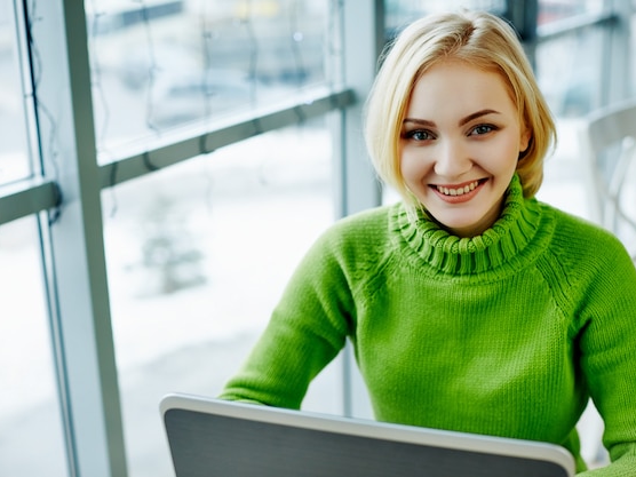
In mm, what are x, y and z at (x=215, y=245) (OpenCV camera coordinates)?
(-235, 16, 2123)

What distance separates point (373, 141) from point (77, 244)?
0.49m

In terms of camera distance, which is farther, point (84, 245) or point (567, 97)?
point (567, 97)

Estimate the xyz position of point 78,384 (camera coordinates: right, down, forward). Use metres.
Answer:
(-0.39, 0.24, 1.50)

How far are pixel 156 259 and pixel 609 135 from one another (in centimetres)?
126

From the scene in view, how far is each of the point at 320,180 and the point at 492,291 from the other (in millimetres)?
1254

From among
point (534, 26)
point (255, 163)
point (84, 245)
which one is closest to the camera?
point (84, 245)

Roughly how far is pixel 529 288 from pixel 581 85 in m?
3.20

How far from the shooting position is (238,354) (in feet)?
7.44

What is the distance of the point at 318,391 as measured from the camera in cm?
257

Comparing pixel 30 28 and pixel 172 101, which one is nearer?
pixel 30 28

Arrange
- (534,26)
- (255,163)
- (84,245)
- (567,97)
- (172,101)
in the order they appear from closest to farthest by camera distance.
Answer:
(84,245) < (172,101) < (255,163) < (534,26) < (567,97)

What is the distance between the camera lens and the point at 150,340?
1.94 m

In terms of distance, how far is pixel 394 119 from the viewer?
46.1 inches

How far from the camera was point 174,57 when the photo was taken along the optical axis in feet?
6.09

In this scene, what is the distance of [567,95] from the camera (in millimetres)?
4104

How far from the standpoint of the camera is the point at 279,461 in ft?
2.81

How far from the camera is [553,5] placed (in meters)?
3.65

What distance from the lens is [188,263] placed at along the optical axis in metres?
2.03

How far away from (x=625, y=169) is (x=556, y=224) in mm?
1405

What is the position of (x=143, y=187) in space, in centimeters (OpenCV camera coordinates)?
(-35, -10, 184)

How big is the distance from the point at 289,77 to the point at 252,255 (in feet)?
1.46

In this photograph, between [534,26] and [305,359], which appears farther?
[534,26]
